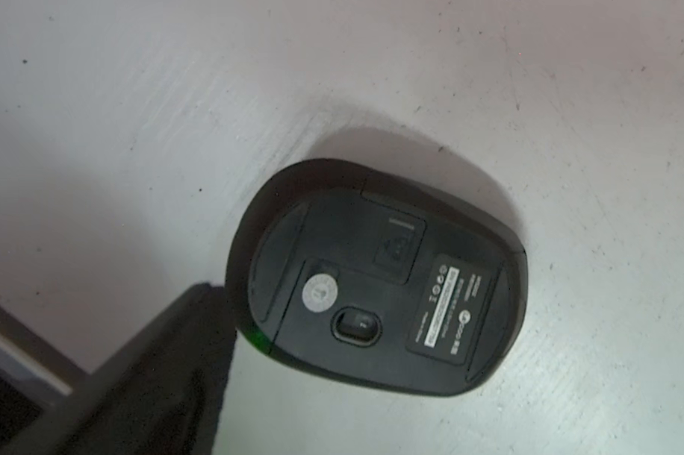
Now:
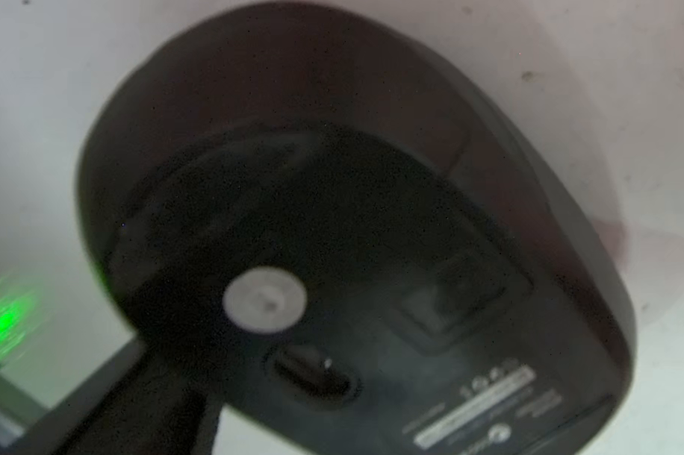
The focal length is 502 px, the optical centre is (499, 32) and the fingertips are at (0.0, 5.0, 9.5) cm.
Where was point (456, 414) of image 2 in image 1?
[436, 314]
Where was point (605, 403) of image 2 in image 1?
[502, 270]
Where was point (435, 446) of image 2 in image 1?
[437, 342]
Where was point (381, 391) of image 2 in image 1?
[392, 320]
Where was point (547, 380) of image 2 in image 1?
[467, 270]
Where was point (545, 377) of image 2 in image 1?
[464, 269]
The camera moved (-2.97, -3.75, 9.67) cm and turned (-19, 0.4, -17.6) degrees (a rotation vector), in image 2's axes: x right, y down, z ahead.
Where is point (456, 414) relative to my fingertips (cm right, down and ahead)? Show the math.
Same point in image 1: (436, 314)
Lens distortion: small
With the camera's turn undone = (436, 314) rotated by (19, -0.4, 17.6) degrees = (390, 98)
Parallax in y = 98 - 414 = -316 px
Pixels from centre = 98 - 32 = 66 px
Depth = (focal length * move down - pixels from centre * move ahead) / parallax = (502 * (-3.75) - 66 * 9.67) / (-316) = (-1882.5 - 638.22) / (-316) = -2520.72 / (-316) = 8.0 cm
Right of the camera: about -0.7 cm
Down from the camera: about 5.7 cm
Offset = (right, down, depth) - fingertips = (-0.7, 5.7, 8.0) - (0.0, 5.0, 9.5) = (-0.7, 0.7, -1.5) cm
Between the fingers? yes
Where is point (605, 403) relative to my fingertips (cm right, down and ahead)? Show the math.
Same point in image 1: (502, 270)
Lens distortion: small
With the camera's turn undone = (502, 270) rotated by (19, -0.4, 17.6) degrees = (457, 81)
Parallax in y = 81 - 403 = -322 px
Pixels from centre = 81 - 32 = 49 px
Depth = (focal length * move down - pixels from centre * move ahead) / parallax = (502 * (-3.75) - 49 * 9.67) / (-322) = (-1882.5 - 473.83) / (-322) = -2356.33 / (-322) = 7.3 cm
Right of the camera: about 1.5 cm
Down from the camera: about 5.1 cm
Offset = (right, down, depth) - fingertips = (1.5, 5.1, 7.3) - (0.0, 5.0, 9.5) = (1.5, 0.1, -2.2) cm
Between the fingers? yes
